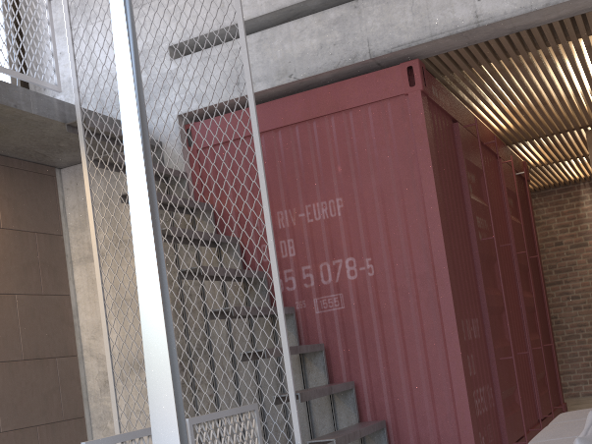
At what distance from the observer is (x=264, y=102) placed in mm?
6839

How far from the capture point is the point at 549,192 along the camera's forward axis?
43.8 feet

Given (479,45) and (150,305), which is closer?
(150,305)

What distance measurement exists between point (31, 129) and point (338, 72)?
87.8 inches

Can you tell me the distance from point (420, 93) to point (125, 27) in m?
3.99

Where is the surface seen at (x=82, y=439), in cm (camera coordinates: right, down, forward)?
(-172, 175, 673)

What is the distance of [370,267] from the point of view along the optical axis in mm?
6202

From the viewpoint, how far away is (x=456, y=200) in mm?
6701

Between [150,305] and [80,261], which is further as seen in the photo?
[80,261]

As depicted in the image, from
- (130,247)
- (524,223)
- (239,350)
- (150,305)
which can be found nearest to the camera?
(150,305)

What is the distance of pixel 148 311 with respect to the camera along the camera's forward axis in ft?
7.51

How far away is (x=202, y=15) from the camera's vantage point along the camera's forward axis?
6799 mm

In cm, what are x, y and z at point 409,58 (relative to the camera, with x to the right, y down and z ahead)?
(81, -116, 634)

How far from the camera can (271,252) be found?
208 inches

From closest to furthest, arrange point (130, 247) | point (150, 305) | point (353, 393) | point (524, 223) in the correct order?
point (150, 305)
point (353, 393)
point (130, 247)
point (524, 223)

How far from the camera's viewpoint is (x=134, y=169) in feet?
7.70

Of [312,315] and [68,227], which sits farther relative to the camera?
[68,227]

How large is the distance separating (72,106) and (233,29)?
1431 millimetres

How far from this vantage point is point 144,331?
229 centimetres

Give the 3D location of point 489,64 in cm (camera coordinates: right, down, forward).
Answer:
(147, -119, 684)

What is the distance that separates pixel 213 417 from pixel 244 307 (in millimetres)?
863

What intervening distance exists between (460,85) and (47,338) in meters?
3.89

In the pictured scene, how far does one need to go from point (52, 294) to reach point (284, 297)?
1.89 metres
